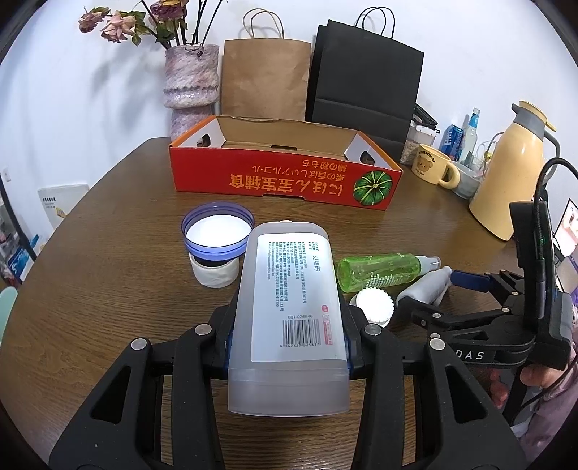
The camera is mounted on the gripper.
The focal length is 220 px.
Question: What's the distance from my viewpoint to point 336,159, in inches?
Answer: The range from the camera to point 336,159 is 10.5 in.

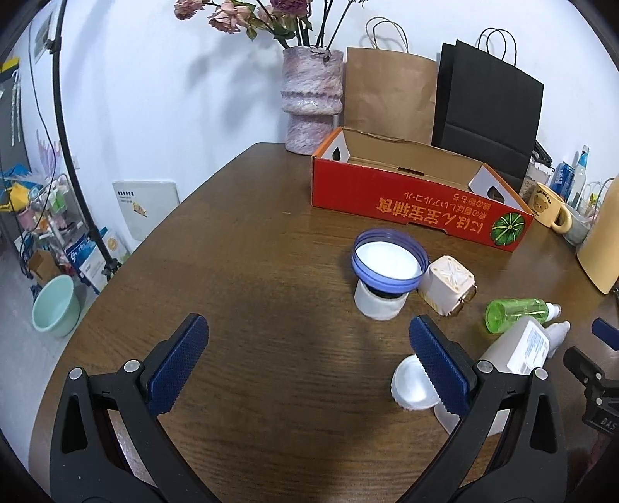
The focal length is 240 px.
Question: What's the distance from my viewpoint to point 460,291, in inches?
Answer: The range from the camera to point 460,291 is 6.6 in.

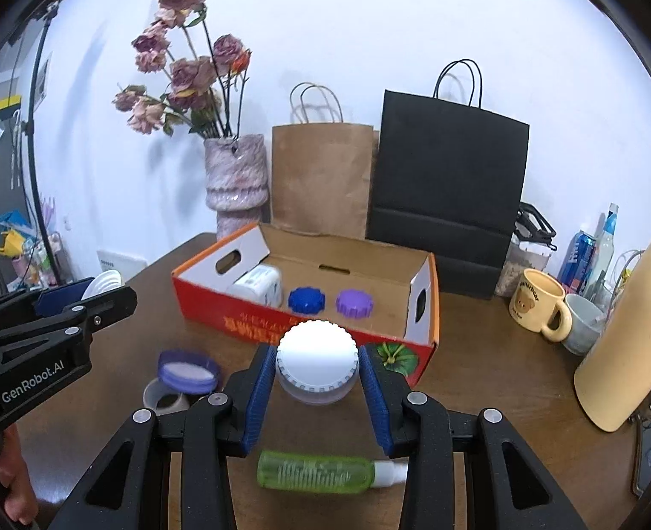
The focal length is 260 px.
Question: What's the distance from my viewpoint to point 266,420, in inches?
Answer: The range from the camera to point 266,420 is 8.3 in.

